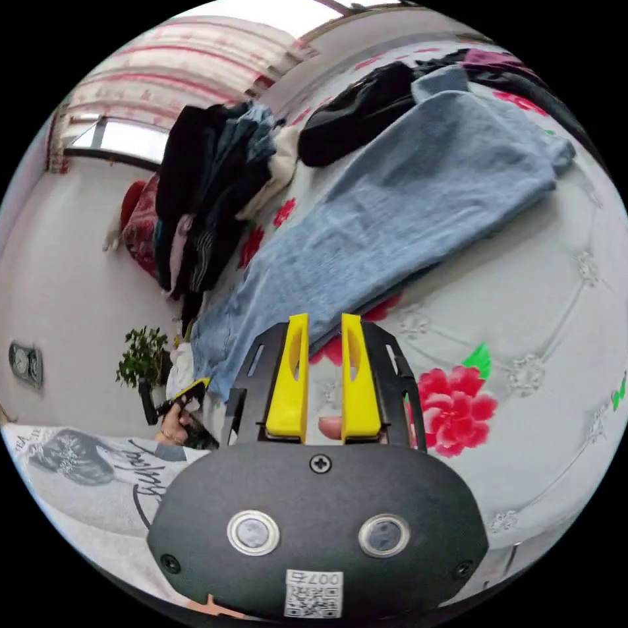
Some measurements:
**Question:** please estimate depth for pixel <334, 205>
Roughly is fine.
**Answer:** 10 inches

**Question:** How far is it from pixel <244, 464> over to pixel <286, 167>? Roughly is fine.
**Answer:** 21 inches

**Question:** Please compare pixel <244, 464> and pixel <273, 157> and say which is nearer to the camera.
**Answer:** pixel <244, 464>

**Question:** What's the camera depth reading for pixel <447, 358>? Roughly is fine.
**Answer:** 5 inches

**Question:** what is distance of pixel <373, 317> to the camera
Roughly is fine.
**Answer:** 7 inches

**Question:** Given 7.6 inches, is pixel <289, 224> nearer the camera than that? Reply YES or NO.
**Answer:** NO

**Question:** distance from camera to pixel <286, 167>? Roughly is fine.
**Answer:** 15 inches

